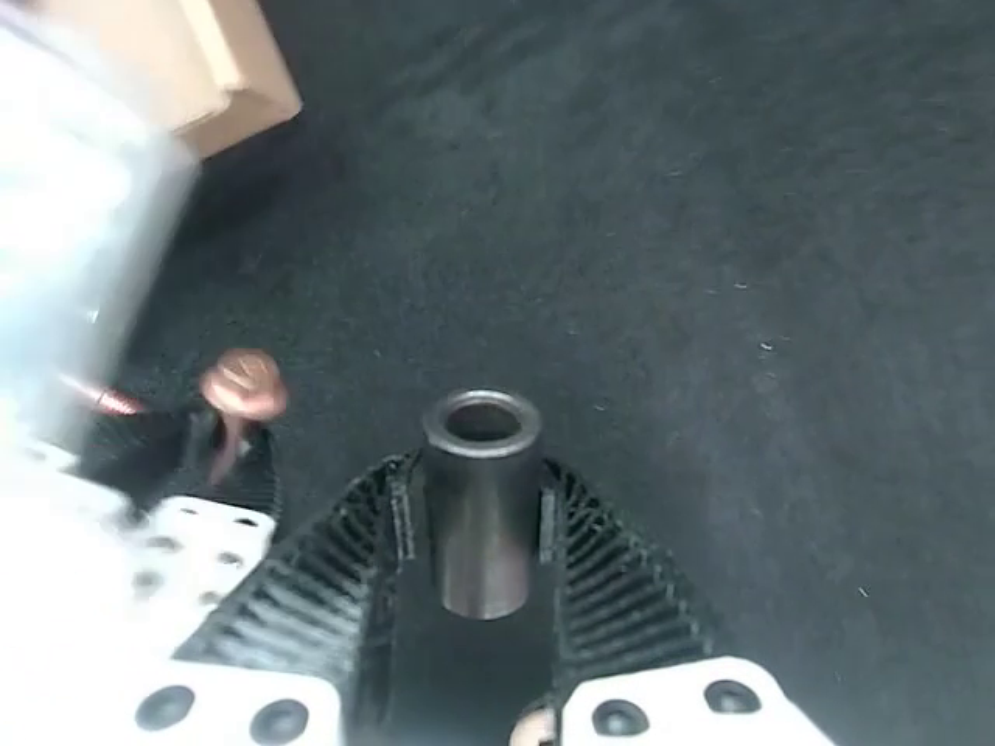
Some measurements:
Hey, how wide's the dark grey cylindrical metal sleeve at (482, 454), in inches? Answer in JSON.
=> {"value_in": 0.7}
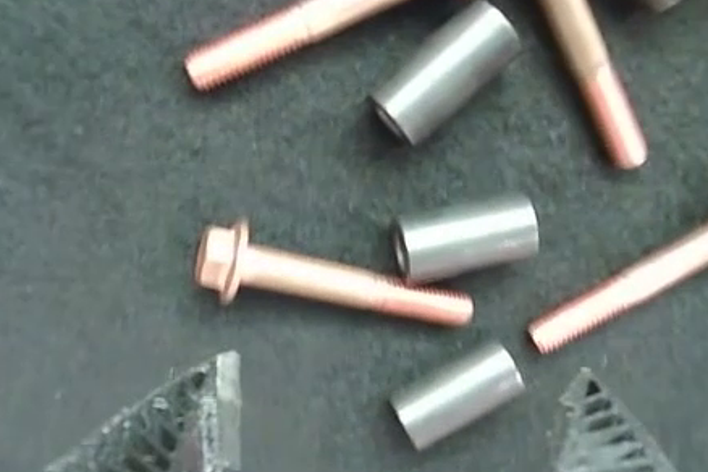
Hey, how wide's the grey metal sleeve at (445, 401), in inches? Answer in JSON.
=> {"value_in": 0.6}
